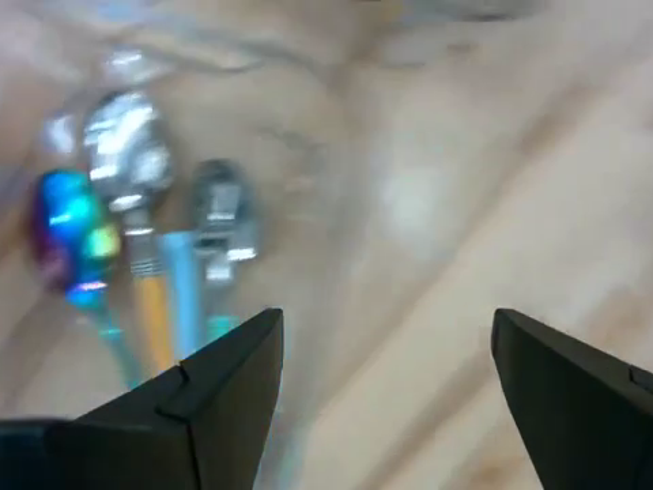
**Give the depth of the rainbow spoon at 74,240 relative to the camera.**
around 8.6 inches

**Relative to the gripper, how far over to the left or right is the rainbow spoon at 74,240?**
left by 5.9 inches

